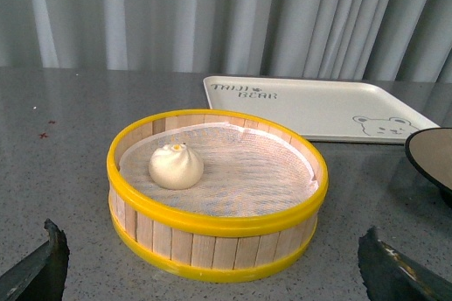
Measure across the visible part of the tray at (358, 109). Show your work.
True size ≈ 38.6 cm
Edge pixels: (209, 105), (423, 115)
Apparent size = √((423 − 209)² + (115 − 105)²) = 214 px
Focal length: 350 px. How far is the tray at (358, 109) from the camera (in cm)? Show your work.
Depth = focal length × true size / apparent size = 350 × 38.6 / 214 = 63.1 cm
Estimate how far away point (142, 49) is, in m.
0.77
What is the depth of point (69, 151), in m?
0.47
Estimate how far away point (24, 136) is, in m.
0.50
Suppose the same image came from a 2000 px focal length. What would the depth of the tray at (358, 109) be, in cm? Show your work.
Depth = focal length × true size / apparent size = 2000 × 38.6 / 214 = 360.7 cm
